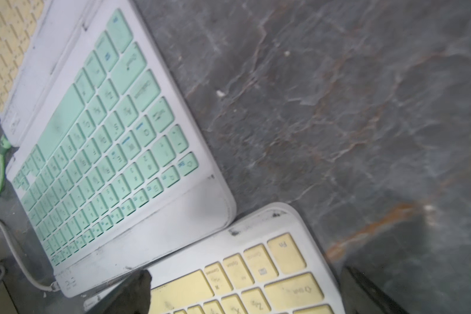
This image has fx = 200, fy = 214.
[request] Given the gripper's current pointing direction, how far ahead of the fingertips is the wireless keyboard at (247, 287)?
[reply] I'd say 1.2 centimetres.
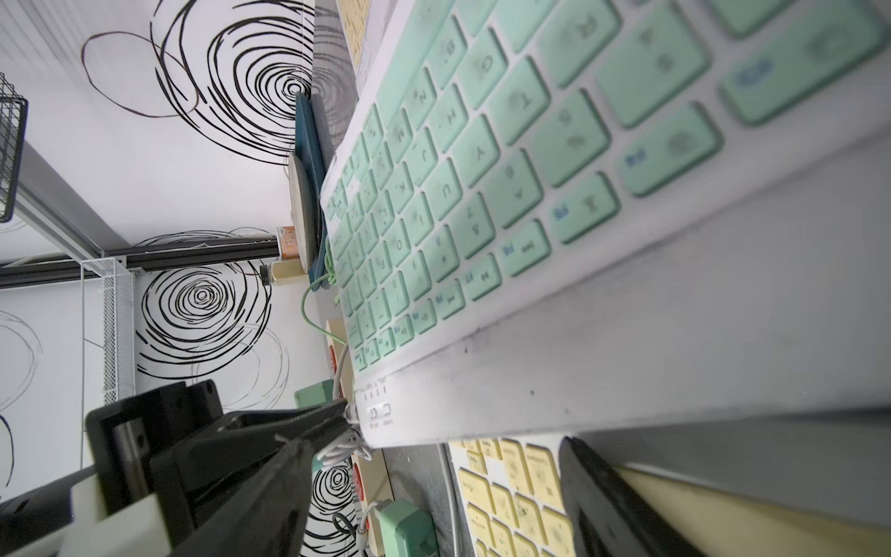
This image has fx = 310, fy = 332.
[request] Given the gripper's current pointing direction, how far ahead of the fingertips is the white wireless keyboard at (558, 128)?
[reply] I'd say 1.4 centimetres.
